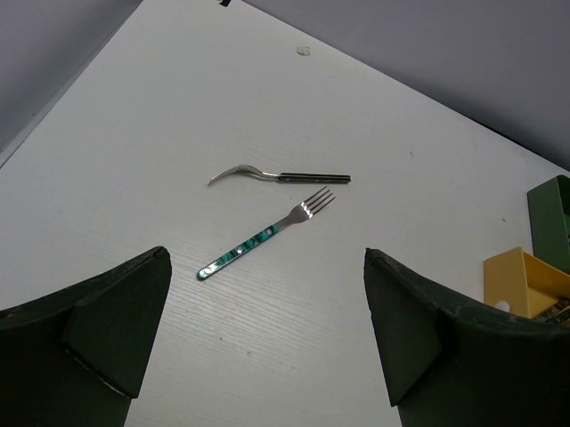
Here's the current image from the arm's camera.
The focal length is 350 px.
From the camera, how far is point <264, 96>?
about 552 millimeters
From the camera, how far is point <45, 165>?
about 399 millimeters
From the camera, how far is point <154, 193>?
about 428 millimeters
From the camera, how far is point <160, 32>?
about 539 millimeters
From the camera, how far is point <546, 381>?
about 51 millimeters
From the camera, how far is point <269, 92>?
about 559 millimeters
